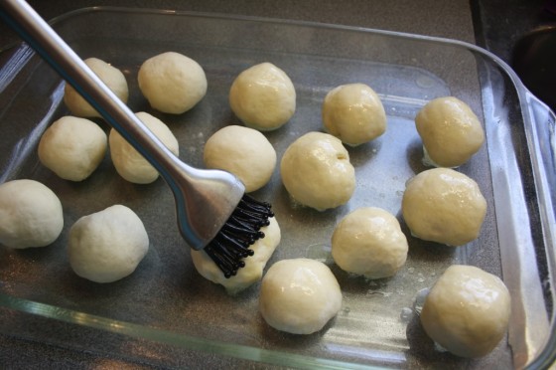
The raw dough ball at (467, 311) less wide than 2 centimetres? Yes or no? No
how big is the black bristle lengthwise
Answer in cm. 4.0 centimetres, roughly.
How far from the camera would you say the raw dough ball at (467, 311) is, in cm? Depth: 36.1 centimetres.
